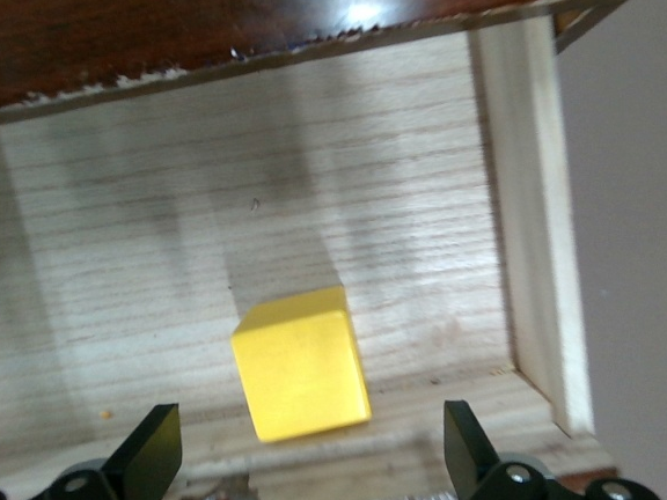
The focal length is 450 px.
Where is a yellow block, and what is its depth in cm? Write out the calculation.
Location: (294, 346)
Endpoints: (241, 379), (357, 352)
Apparent size = √((357 − 241)² + (379 − 352)²) = 119 px
Actual size ≈ 4.9 cm
Distance from the camera = focal length × actual size / apparent size = 450 × 4.9 / 119 = 18.5 cm
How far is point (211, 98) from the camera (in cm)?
21.5
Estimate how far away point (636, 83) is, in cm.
33.7
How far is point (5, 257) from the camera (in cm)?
22.5
